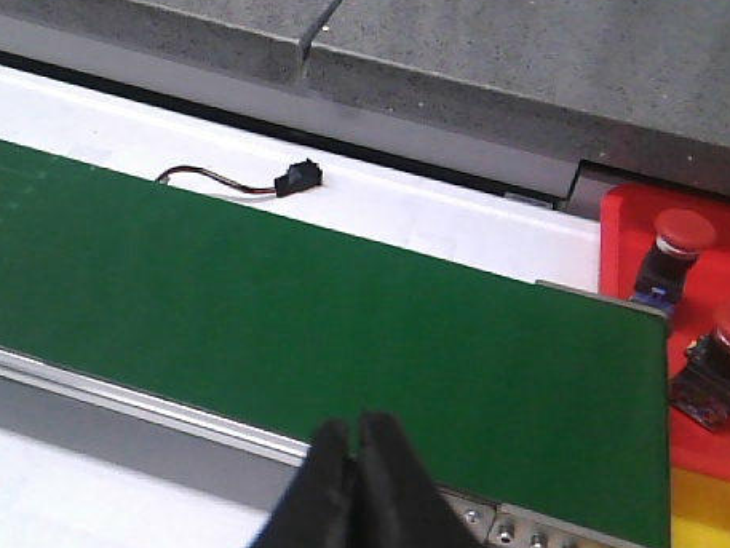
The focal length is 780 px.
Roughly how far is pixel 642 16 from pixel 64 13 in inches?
19.14

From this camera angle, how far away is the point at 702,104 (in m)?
0.589

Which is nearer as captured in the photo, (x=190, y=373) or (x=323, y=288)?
(x=190, y=373)

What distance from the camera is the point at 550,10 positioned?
68.0cm

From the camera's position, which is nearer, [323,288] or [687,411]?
[323,288]

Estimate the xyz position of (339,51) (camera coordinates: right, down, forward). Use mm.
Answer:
(-19, -165, 584)

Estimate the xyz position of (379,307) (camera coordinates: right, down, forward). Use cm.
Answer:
(0.8, 1.8, 43.3)

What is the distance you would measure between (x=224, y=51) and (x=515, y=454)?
0.391 metres

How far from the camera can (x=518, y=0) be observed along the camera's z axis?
0.686 m

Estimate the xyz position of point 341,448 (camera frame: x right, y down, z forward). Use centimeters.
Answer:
(-0.3, 2.2, 10.1)

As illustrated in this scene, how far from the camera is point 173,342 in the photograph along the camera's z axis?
1.302 ft

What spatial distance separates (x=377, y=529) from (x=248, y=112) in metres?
0.603

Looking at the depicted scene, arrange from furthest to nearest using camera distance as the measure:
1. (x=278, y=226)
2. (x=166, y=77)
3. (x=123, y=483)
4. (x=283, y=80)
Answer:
(x=166, y=77) → (x=283, y=80) → (x=278, y=226) → (x=123, y=483)

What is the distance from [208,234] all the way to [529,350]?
0.194m

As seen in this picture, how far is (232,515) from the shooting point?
1.346 ft

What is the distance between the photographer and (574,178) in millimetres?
623

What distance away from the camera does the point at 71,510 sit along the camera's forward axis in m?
0.401

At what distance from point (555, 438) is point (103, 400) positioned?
0.723 feet

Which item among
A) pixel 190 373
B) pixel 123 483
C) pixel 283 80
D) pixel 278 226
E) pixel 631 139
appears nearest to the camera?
pixel 190 373

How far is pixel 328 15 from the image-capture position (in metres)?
0.637

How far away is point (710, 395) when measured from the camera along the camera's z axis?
473mm

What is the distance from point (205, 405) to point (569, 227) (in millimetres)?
354

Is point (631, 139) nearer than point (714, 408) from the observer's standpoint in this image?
No
